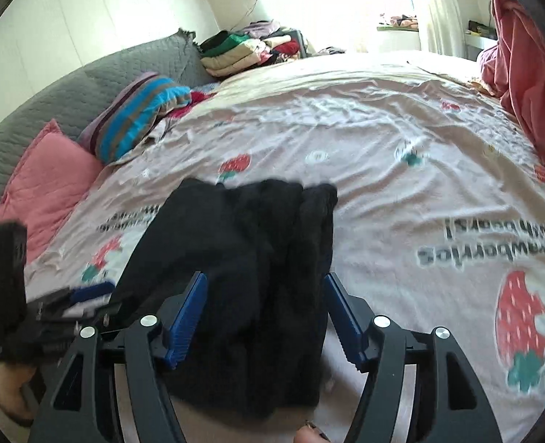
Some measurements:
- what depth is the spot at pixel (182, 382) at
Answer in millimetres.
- It's 109 mm away.
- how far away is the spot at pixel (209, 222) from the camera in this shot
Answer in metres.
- It's roughly 0.221 m from the lens.
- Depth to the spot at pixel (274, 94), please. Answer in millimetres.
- It's roughly 590 mm from the lens.
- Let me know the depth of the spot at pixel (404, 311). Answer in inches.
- Roughly 5.6 in from the viewpoint.
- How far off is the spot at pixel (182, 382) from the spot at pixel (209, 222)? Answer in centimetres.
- Best guess: 15.2 cm.
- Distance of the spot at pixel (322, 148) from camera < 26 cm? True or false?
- false
